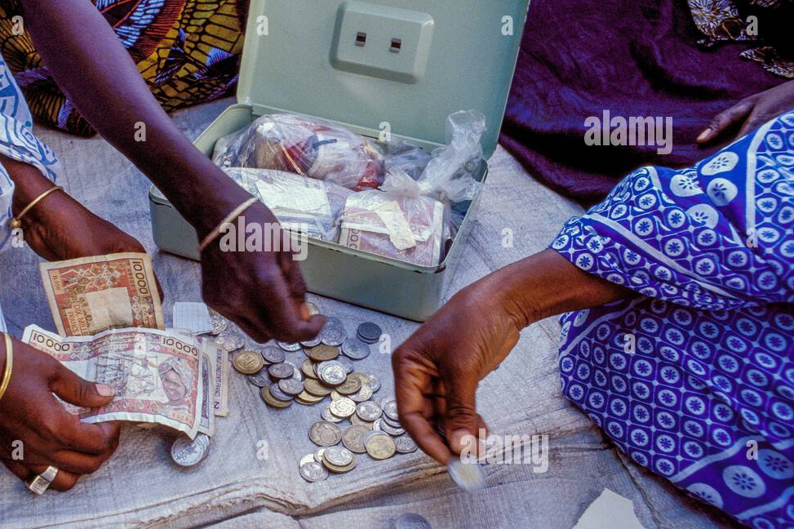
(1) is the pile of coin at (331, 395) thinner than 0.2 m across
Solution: yes
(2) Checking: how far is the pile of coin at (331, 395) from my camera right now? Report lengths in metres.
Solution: Estimated at 0.836 m.
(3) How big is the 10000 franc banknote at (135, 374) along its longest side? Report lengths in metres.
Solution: I'd say 0.150 m.
